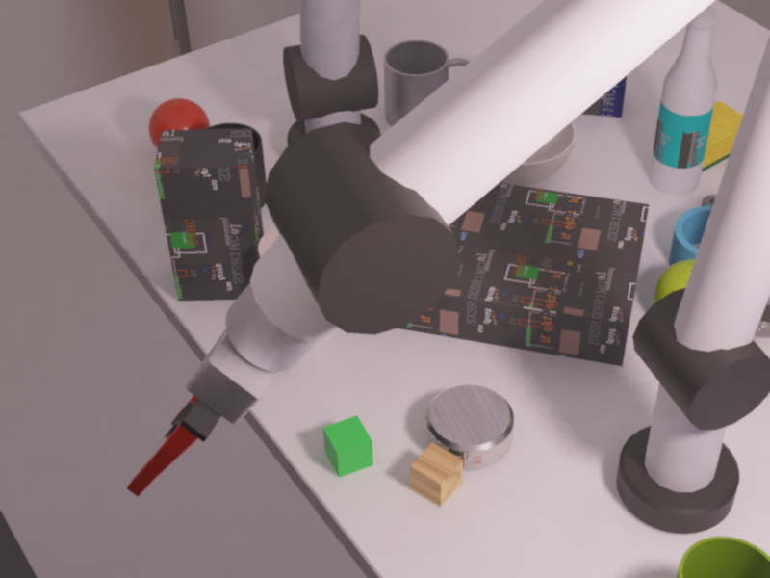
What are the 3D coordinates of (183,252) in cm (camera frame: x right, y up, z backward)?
(-21.3, 3.8, -133.6)

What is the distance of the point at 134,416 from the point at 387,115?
1.11m

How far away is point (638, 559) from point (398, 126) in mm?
581

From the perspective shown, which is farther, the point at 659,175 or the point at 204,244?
the point at 659,175

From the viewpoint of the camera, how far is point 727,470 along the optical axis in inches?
45.43

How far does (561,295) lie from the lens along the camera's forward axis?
1.29 meters

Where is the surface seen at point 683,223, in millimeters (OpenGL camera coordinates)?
(330, 72, -1394)

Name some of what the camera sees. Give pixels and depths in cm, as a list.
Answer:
- mug [410, 86]: 155.3 cm
- block [348, 446]: 118.3 cm

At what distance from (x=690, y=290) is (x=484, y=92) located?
0.39 metres

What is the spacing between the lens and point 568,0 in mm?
703

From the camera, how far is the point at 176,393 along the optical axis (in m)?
2.52

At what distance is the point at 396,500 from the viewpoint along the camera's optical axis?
1180 millimetres

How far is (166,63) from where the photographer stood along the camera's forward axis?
1733 millimetres

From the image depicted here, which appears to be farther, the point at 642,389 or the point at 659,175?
the point at 659,175

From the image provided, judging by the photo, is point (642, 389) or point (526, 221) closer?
point (642, 389)

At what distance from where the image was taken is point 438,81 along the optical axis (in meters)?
1.56

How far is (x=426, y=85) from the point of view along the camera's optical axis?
5.096 feet

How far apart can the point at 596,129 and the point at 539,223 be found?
0.28 m
